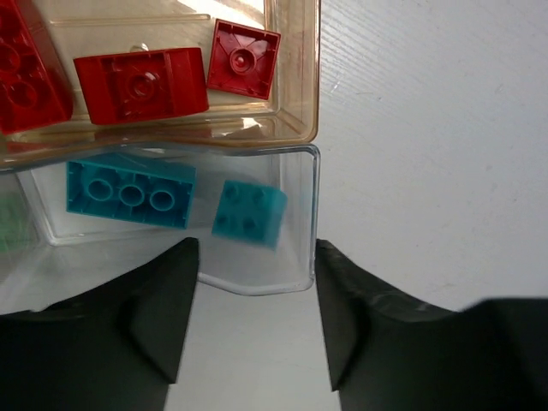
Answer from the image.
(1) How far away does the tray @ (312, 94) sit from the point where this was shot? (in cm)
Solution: about 13.9 cm
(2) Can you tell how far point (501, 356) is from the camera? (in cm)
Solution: about 3.5 cm
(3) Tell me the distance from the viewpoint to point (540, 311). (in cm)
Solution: about 3.3 cm
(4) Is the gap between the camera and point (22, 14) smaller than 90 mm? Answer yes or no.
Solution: no
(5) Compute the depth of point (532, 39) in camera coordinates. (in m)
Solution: about 0.209 m
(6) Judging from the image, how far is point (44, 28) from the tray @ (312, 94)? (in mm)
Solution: about 136 mm
